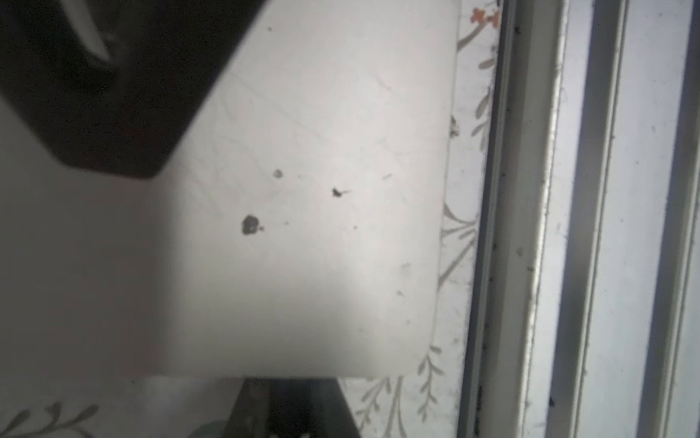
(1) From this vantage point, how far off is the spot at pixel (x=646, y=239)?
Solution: 12.3 centimeters
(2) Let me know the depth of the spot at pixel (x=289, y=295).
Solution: 8.6 centimeters
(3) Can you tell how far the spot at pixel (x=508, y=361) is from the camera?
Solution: 12.3 centimeters
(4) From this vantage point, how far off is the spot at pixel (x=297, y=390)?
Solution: 8.7 centimeters
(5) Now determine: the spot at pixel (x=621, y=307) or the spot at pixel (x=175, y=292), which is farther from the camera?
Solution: the spot at pixel (x=621, y=307)
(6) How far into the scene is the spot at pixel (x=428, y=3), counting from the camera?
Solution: 8.4 centimeters
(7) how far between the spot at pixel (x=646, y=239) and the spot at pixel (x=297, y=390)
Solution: 11.1 centimeters
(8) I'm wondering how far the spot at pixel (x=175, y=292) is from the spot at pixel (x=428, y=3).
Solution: 8.6 centimeters
